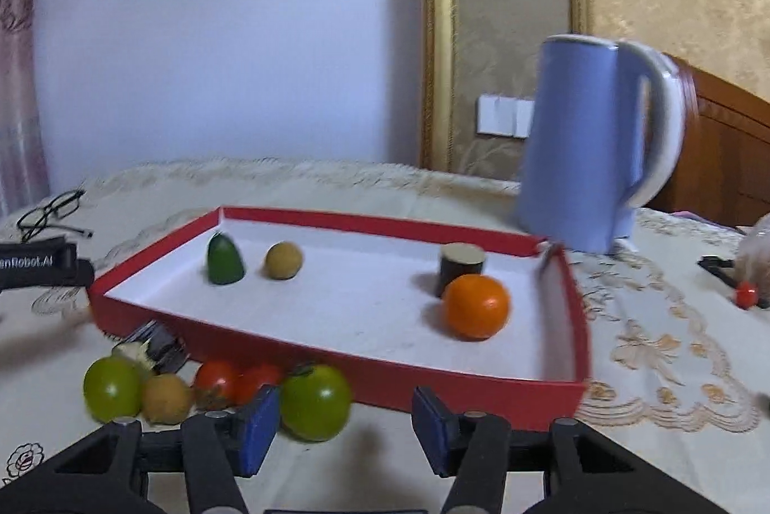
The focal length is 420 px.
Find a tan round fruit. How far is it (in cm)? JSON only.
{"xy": [283, 261], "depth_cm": 31.8}
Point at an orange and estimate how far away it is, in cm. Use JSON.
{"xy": [475, 307], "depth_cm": 24.5}
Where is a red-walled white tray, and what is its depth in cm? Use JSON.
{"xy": [507, 397], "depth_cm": 17.7}
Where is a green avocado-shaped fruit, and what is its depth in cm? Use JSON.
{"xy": [224, 259], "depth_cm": 31.7}
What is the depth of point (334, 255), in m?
0.365
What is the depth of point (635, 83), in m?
0.305
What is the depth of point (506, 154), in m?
0.890
